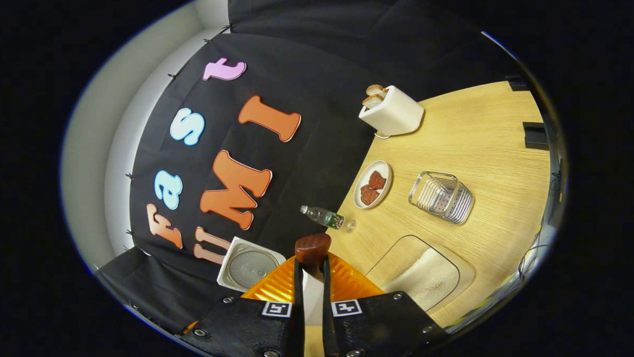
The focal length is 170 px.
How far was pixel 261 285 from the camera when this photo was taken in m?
0.09

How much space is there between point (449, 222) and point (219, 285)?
1312 millimetres

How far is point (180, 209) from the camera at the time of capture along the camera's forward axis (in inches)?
28.36

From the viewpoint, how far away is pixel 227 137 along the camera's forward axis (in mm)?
720

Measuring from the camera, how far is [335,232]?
29.27 inches

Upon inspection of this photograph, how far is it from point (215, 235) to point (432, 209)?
38.68 inches

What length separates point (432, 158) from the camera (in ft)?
1.25

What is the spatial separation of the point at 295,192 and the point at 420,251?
0.63 m

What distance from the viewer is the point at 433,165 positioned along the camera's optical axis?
36.5 cm

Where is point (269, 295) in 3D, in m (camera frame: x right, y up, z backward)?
(-0.027, -0.077, -0.074)

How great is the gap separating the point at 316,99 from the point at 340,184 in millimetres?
494

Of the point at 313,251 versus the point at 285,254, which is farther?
the point at 285,254

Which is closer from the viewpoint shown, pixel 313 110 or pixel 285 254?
pixel 313 110

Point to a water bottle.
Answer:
[325, 217]

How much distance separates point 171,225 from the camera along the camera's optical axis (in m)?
0.72

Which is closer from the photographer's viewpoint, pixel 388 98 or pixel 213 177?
pixel 388 98

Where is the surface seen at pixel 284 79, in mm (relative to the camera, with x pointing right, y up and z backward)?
(-157, 566, -717)

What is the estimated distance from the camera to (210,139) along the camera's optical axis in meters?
0.71

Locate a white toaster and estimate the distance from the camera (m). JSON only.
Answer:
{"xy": [393, 112], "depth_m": 0.443}

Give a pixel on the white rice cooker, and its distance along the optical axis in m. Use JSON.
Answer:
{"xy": [248, 270], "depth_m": 0.488}

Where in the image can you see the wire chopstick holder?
(442, 196)

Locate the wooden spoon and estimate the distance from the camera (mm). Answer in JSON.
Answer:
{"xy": [312, 249], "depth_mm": 113}
